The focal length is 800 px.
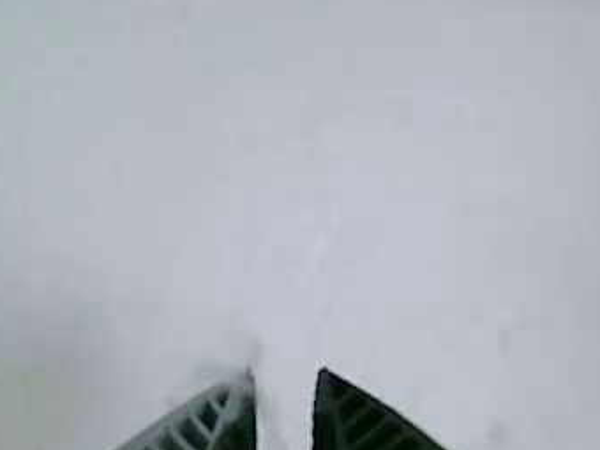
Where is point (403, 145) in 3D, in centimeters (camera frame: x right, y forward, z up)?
(3.6, 28.3, 2.8)

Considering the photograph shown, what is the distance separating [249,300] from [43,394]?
66 millimetres

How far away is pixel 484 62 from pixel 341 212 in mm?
90

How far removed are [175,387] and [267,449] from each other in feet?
0.10

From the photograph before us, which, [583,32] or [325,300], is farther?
[583,32]

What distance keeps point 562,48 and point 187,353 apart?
18.8 cm

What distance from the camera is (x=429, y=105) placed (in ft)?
0.96

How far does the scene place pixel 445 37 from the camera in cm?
31.4

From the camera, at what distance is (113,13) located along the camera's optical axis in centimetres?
30.4

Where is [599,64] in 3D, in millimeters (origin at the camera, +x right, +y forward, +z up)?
(114, 312, 61)

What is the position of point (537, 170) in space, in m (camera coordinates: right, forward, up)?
(0.083, 0.282, 0.019)

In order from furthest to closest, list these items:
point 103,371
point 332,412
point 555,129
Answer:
1. point 555,129
2. point 103,371
3. point 332,412

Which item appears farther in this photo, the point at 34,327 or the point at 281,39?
the point at 281,39

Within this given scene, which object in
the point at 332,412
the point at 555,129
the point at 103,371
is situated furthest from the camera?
the point at 555,129

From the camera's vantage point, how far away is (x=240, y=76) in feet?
0.96

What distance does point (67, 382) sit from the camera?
0.23m

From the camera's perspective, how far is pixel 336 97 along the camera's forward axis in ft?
0.96

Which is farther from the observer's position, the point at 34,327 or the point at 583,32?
the point at 583,32

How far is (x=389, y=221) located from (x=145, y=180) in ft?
0.27

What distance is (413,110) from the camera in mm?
292

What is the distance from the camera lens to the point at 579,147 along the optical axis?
0.948 feet

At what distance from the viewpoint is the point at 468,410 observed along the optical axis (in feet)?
0.78

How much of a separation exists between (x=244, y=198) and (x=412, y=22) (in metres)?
0.11
